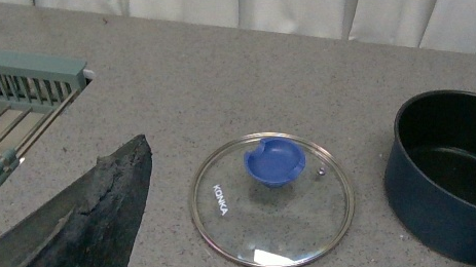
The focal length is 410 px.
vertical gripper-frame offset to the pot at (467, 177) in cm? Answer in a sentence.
The gripper-frame vertical offset from the gripper line to the pot at (467, 177) comes out to 26.4 centimeters down.
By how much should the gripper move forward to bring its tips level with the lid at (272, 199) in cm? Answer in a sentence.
The gripper's remaining advance to be level with the lid at (272, 199) is 22.5 centimeters.
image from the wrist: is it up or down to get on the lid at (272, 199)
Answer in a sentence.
Pointing the TCP at the lid at (272, 199) means moving it in the image down.
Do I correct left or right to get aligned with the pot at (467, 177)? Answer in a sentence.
To grasp the pot at (467, 177), the jaws have to slide right.
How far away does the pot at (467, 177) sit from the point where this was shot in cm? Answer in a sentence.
The camera sees the pot at (467, 177) at a depth of 46.2 centimeters.
